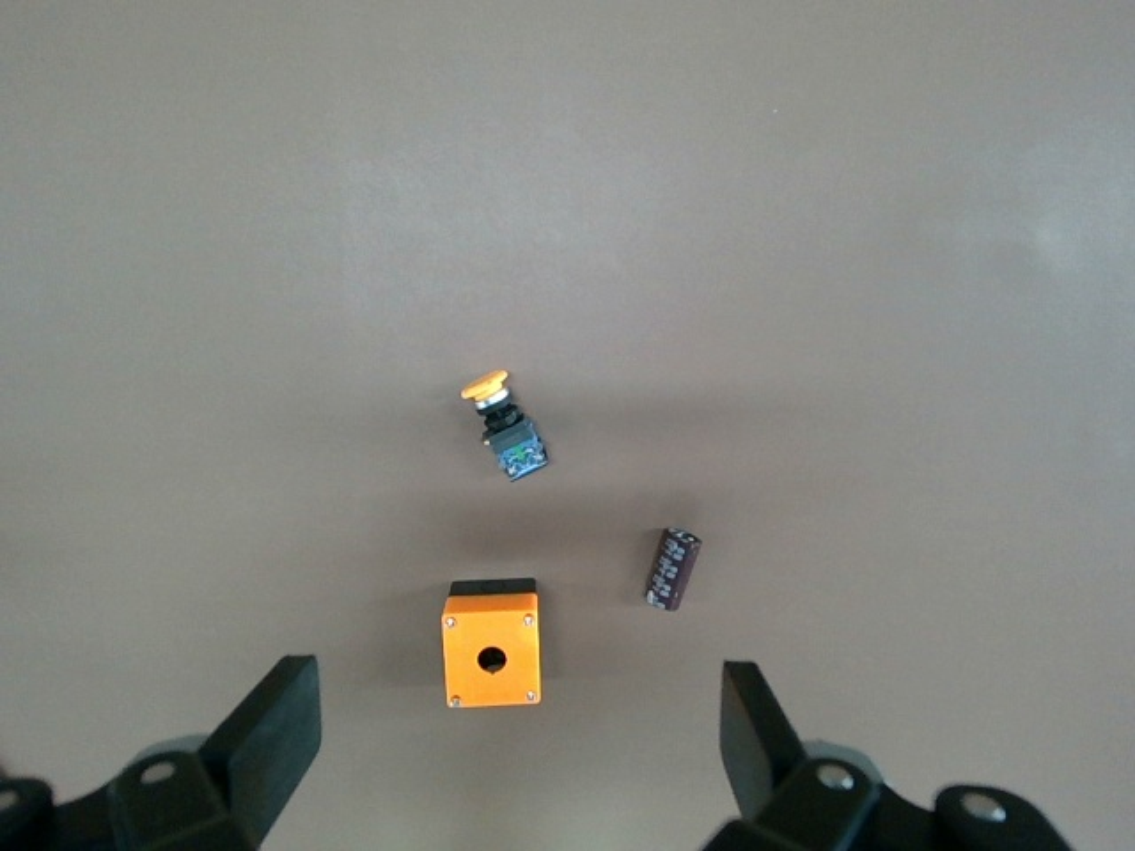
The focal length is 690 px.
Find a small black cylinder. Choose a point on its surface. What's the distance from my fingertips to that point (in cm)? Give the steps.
Where the fingertips would meet: at (526, 678), depth: about 16.4 cm
Small black cylinder: at (671, 569), depth: about 55.2 cm
Ahead = object depth - fingertip depth = 55.2 - 16.4 = 38.8 cm
Right of the fingertips: about 9.1 cm
Down from the fingertips: about 5.4 cm
Total distance = sqrt(ahead^2 + right^2 + down^2) = sqrt(38.8^2 + 9.1^2 + 5.4^2) = 40.2 cm
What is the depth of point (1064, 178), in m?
0.536
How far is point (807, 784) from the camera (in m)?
0.103
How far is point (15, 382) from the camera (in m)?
0.517
